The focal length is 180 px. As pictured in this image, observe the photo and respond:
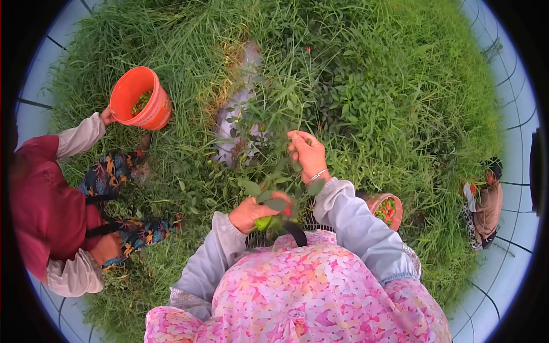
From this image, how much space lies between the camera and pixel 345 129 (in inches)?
38.26

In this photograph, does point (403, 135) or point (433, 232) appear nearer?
point (403, 135)

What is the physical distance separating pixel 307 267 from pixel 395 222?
104.3 centimetres

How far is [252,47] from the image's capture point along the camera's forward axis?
1.033m

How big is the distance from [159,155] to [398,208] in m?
1.653

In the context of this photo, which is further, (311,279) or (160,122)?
(160,122)

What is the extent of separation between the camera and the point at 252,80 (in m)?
1.028

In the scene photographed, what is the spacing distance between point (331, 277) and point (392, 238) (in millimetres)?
137

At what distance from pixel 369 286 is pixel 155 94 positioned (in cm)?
97.5

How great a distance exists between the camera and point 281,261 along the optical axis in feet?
0.831

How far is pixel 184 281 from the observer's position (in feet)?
0.840

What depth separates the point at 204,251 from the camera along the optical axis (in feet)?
1.003

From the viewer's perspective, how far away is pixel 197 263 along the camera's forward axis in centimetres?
28.8

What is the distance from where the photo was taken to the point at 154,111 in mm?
696

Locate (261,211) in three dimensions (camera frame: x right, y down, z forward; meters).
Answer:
(-0.031, 0.078, 0.337)

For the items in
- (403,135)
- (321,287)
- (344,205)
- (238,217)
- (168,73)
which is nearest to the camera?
(321,287)

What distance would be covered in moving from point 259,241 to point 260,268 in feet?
1.120

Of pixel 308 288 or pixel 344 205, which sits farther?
pixel 344 205

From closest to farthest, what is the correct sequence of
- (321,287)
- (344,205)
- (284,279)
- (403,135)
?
(321,287) < (284,279) < (344,205) < (403,135)

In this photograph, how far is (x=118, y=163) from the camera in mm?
648

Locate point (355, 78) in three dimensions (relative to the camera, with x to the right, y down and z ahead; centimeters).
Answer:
(38.4, -45.6, 70.4)

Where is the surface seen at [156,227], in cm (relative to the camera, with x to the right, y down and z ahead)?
(-68.8, 31.7, 79.9)

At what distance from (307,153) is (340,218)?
0.149m
